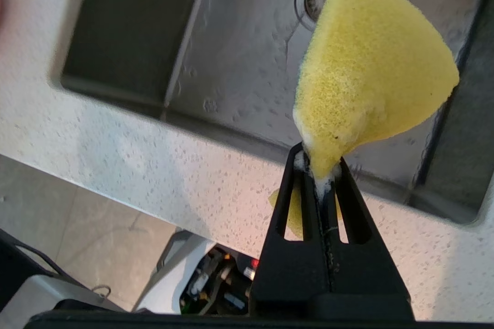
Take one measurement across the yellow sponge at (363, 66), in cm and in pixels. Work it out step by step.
Actual size ≈ 5.4 cm
Endpoints: (295, 105), (433, 27)
Size in the image = √((433 - 295)² + (105 - 27)²) = 159 px
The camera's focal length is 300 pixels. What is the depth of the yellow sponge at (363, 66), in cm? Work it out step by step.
Distance from the camera = focal length × actual size / size in the image = 300 × 5.4 / 159 = 10.2 cm
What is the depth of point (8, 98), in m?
0.362
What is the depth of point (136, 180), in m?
0.335
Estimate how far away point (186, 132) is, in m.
0.332
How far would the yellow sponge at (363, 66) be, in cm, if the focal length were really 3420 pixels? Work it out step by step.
Distance from the camera = focal length × actual size / size in the image = 3420 × 5.4 / 159 = 116.2 cm
